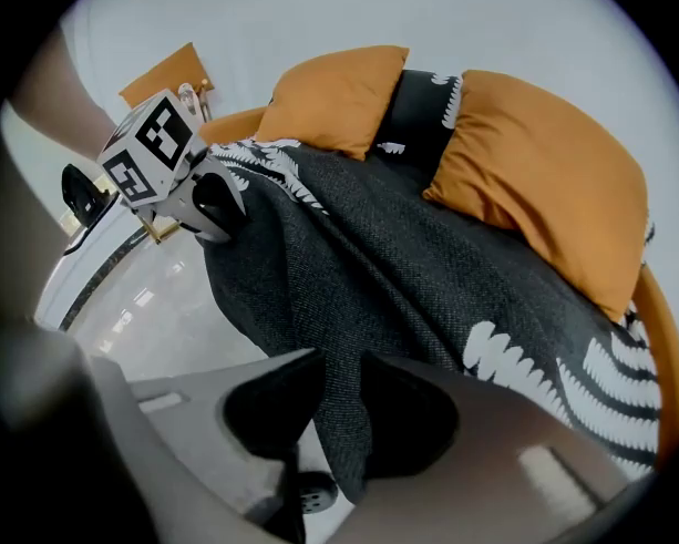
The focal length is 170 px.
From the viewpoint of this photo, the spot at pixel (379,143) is 47.6 centimeters away.
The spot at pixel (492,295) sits 12.1 centimeters from the camera.
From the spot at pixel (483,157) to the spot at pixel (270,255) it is 37.8 centimeters.
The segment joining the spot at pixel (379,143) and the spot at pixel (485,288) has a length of 57.3 centimeters.
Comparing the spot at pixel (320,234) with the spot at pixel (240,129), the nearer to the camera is the spot at pixel (320,234).
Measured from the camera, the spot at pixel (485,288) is 12.5 centimeters away.
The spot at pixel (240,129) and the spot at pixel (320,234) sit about 90.3 centimeters from each other.
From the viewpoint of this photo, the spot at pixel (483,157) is 19.6 centimeters away.
